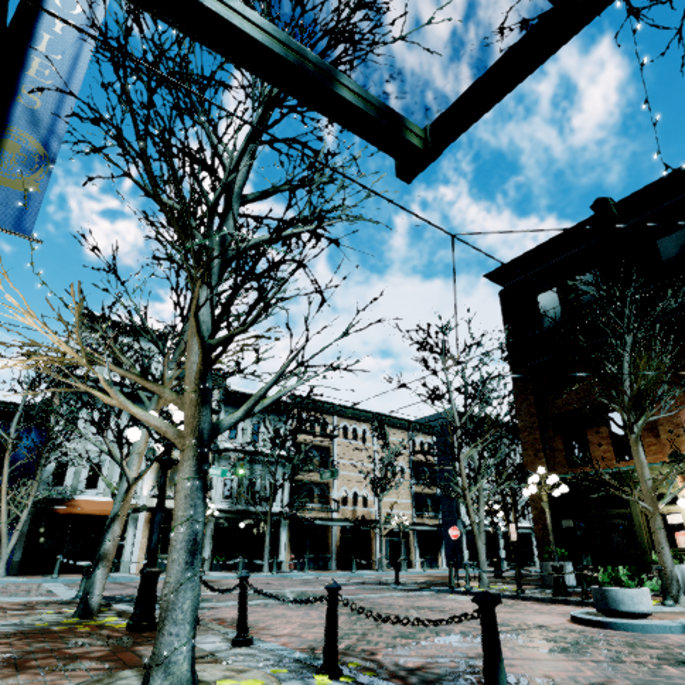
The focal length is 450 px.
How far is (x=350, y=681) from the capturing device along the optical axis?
402 centimetres

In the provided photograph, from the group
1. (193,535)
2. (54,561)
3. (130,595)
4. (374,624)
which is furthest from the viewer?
(54,561)

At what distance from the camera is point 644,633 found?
7896 mm

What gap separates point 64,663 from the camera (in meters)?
4.81

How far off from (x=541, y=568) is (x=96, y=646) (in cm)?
1660

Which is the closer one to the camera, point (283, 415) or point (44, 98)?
point (44, 98)

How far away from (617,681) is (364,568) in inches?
1199

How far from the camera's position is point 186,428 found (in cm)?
467

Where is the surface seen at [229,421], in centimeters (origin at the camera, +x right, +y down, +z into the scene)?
(-122, 87, 484)

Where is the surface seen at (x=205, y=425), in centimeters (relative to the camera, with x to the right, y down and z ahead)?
(-144, 89, 471)

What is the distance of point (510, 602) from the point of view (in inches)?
501

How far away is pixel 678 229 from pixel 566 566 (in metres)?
12.9

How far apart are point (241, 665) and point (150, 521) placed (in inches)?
927

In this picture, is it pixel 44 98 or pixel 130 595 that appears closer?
pixel 44 98

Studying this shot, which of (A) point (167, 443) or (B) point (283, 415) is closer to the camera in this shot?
(A) point (167, 443)

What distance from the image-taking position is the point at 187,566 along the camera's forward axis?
414 cm

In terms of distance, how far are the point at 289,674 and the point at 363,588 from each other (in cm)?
1411

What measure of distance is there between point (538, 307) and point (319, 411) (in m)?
18.8

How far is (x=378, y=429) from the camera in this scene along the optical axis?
31.9m

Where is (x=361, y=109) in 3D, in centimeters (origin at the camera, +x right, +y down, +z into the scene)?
(9, -109, 218)

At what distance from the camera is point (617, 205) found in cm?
1836

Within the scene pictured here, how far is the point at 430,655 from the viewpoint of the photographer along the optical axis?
5946 mm

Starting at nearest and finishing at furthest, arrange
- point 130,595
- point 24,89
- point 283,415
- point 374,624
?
point 24,89 < point 374,624 < point 130,595 < point 283,415
